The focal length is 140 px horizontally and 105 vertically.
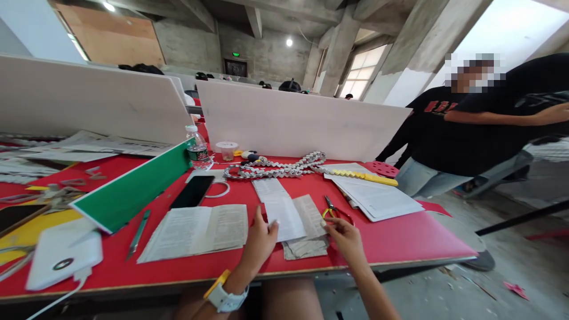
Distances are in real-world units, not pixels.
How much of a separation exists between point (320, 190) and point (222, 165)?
1.426ft

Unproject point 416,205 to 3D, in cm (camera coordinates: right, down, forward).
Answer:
(49.6, 22.5, 53.4)

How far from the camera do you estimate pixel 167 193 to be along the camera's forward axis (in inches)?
17.09

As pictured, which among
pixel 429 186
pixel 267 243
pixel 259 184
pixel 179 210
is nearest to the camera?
pixel 267 243

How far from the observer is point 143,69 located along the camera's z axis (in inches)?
32.63

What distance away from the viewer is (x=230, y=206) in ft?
1.347

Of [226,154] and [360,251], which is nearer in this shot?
[360,251]

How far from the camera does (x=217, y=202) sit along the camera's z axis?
0.426 m

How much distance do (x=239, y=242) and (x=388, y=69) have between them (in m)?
2.609

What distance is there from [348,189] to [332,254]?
0.296m

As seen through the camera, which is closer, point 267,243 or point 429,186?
point 267,243

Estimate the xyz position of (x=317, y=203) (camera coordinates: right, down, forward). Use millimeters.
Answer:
(104, 188, 472)

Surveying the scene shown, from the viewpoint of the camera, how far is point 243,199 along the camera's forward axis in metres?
0.448

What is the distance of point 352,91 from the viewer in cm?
473.1

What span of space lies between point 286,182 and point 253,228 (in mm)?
283

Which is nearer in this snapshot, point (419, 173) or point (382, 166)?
point (419, 173)

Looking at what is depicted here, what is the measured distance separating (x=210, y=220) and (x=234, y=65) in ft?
24.031

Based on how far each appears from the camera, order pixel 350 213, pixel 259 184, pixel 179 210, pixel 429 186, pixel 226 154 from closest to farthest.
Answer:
1. pixel 179 210
2. pixel 350 213
3. pixel 259 184
4. pixel 226 154
5. pixel 429 186

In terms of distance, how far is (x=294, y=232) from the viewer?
1.116 feet

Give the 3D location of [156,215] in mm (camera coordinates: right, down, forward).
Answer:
(-340, 187, 361)

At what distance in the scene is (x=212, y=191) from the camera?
18.21 inches

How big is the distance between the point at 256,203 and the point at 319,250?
0.746 ft

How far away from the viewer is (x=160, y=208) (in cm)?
37.9
